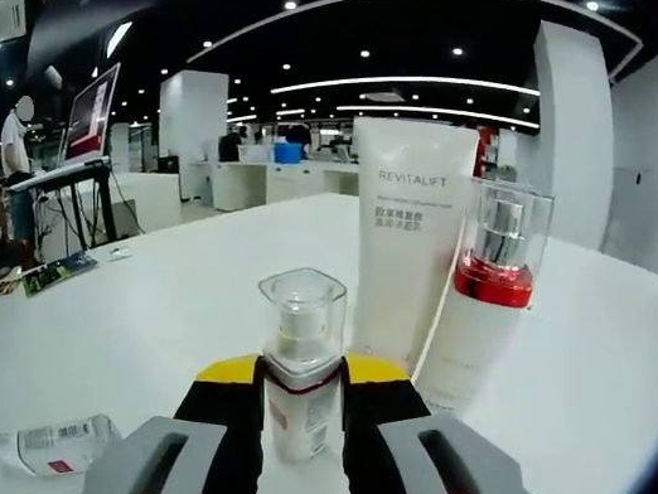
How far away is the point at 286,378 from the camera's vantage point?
0.302 feet

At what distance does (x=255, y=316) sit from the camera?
27.7 centimetres

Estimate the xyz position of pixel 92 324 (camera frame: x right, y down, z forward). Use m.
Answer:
(-0.265, 0.093, 0.205)

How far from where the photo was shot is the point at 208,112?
410.3cm

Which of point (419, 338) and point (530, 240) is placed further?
point (419, 338)

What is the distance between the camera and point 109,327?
210 millimetres

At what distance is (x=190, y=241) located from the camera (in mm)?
478

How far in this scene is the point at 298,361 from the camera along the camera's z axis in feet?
0.305

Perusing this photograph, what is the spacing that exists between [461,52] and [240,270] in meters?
4.377

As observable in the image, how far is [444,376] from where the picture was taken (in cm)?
11.2

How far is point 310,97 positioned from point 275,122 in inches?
39.79

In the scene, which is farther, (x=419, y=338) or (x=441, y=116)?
(x=441, y=116)

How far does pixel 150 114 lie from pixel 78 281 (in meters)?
6.072

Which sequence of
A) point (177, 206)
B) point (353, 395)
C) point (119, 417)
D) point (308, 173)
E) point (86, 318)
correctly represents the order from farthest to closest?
point (308, 173)
point (177, 206)
point (86, 318)
point (119, 417)
point (353, 395)

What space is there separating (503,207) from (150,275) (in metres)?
0.419

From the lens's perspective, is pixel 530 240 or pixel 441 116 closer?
pixel 530 240

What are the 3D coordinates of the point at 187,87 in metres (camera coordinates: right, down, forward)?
(-2.468, -2.878, 3.651)

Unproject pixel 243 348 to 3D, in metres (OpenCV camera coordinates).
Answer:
(-0.077, 0.095, 0.227)

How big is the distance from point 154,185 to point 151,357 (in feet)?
6.433

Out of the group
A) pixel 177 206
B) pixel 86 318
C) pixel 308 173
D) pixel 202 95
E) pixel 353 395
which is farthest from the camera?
pixel 202 95

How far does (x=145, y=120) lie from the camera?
14.216 ft

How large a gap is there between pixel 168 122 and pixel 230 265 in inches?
200.02

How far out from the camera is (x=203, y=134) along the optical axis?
4.155 meters
